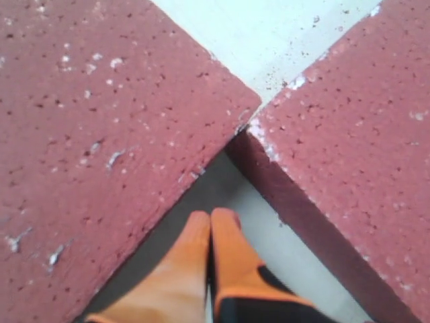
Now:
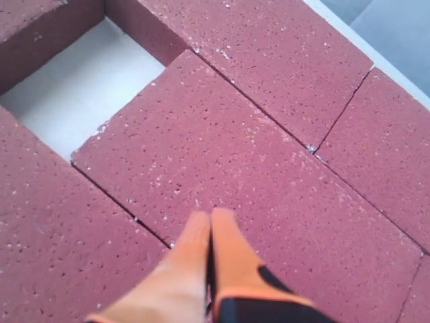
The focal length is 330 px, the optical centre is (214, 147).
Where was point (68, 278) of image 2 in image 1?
out of view
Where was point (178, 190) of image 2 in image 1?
out of view
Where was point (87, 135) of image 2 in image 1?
out of view
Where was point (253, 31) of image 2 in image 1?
out of view
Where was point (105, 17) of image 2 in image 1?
[253, 188]
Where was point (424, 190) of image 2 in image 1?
out of view
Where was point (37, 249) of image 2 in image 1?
out of view
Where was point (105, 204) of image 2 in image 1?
out of view
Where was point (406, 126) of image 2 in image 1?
out of view
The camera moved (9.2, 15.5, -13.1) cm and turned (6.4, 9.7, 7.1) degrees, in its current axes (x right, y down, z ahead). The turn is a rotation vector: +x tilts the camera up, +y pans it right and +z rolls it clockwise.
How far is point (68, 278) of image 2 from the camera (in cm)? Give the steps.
Match in image 1: out of view, so can't triangulate
Depth by eye ≈ 18.3 cm
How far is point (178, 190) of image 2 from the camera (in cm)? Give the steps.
Match in image 1: out of view, so can't triangulate
Depth by eye ≈ 21.6 cm
